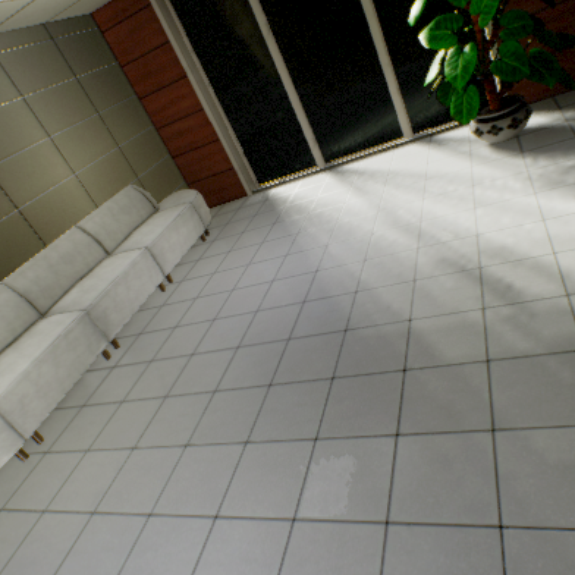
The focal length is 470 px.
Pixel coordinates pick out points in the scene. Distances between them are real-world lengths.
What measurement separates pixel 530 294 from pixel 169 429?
2.71m

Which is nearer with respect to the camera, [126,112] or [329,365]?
[329,365]

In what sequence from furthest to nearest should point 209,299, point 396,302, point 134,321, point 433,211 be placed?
point 134,321 → point 209,299 → point 433,211 → point 396,302

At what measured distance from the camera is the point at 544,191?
158 inches

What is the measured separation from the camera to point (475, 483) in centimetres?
220

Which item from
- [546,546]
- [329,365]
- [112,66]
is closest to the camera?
[546,546]

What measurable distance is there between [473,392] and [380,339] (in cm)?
83

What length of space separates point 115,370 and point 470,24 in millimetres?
5759

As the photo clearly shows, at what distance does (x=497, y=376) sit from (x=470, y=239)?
1.59 meters

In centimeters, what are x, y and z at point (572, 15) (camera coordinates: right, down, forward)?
(325, -309, 522)

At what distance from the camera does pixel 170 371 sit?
4.20 m

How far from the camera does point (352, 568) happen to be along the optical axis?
2.12 metres

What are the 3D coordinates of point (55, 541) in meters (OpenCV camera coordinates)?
(-1.49, 1.63, 3.07)

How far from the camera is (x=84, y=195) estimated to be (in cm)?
606

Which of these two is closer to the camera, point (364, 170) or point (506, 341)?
point (506, 341)

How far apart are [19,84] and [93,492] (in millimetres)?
4760

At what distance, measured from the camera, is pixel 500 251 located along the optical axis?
358 cm

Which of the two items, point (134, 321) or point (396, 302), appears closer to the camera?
point (396, 302)

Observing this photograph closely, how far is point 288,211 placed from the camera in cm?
634

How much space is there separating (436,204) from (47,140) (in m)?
4.64

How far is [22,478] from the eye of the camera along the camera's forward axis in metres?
3.81

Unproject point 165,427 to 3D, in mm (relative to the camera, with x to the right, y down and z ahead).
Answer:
(-917, 1050, 3568)

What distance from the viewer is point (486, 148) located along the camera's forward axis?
5.29 meters
